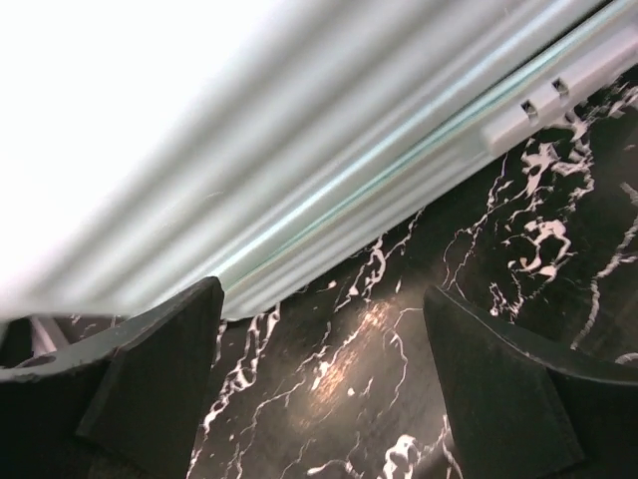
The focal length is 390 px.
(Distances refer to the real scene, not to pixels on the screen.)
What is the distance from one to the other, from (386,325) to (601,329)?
0.479 feet

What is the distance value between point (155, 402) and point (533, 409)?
0.266 ft

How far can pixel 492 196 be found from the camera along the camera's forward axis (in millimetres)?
295

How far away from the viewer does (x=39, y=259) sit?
0.553ft

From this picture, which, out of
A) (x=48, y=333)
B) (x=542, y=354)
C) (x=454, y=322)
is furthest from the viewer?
(x=48, y=333)

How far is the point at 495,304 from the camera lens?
28.2 cm

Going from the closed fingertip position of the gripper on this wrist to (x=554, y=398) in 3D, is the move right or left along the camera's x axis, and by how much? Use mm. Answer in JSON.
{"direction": "right", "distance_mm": 39}

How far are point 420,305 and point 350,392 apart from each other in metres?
0.093

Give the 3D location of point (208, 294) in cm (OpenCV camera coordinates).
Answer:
(-4.0, 1.8, 13.6)

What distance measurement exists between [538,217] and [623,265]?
5.9cm

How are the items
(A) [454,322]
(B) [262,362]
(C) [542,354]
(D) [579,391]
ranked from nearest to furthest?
(D) [579,391] < (C) [542,354] < (A) [454,322] < (B) [262,362]

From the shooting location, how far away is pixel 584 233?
26.4 cm

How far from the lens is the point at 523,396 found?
7.3 cm

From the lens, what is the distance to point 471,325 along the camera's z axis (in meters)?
0.100

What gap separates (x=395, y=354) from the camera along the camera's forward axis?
0.309 meters

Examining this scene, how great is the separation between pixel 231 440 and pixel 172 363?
1.014 feet

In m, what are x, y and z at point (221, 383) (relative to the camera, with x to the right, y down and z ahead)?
(-0.099, 0.137, 0.382)

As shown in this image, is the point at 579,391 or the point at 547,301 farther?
the point at 547,301

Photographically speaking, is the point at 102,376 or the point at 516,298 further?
the point at 516,298

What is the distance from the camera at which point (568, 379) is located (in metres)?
0.062

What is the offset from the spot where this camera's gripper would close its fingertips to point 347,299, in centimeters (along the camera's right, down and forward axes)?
(2.3, 2.9, 18.7)

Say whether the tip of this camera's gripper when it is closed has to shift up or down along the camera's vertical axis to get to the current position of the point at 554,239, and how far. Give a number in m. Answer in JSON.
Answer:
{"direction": "up", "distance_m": 0.023}

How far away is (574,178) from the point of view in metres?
0.272

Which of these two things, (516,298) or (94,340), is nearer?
(94,340)

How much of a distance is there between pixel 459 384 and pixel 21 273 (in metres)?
0.185

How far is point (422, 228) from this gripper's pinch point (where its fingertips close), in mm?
189

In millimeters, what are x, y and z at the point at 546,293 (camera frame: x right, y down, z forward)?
(155, 35, 269)
